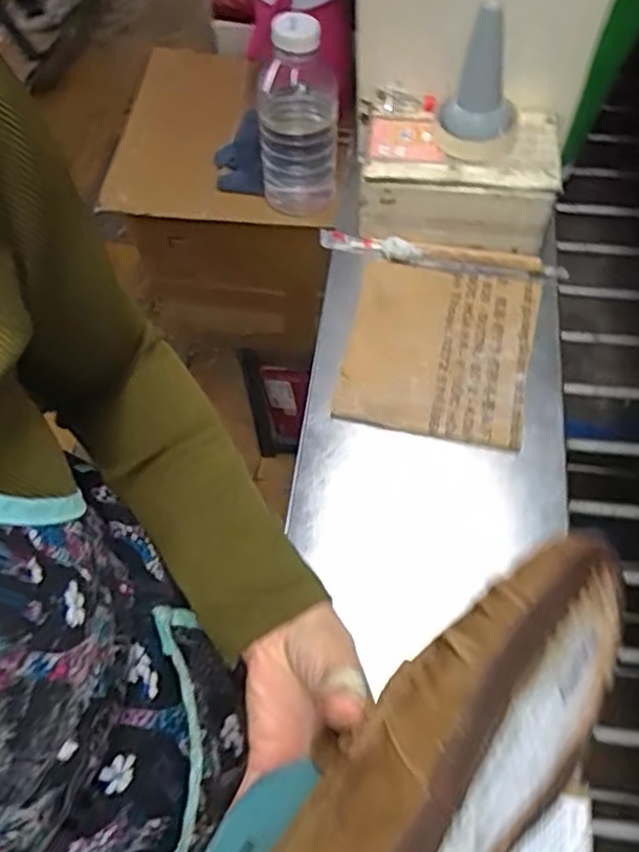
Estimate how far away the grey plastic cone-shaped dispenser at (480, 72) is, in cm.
65.2
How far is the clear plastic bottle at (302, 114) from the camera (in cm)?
81.1
